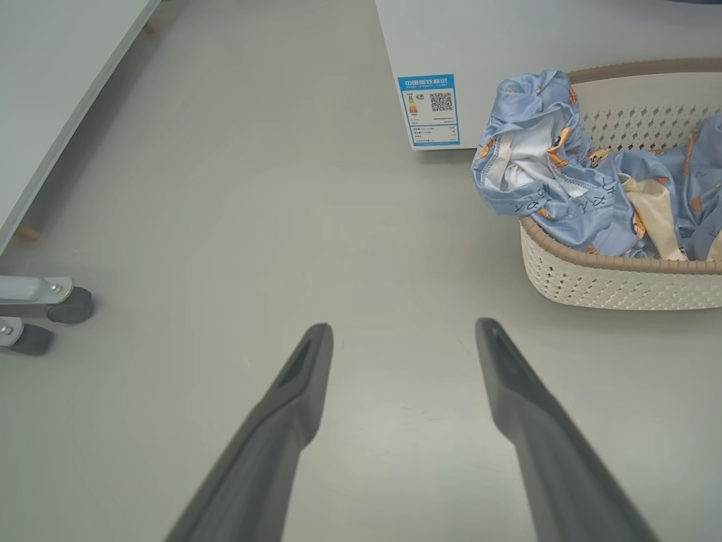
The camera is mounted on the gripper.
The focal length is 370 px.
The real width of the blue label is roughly 65 millimeters.
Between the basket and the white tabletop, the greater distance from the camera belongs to the white tabletop.
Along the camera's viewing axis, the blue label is 464 millimeters out.
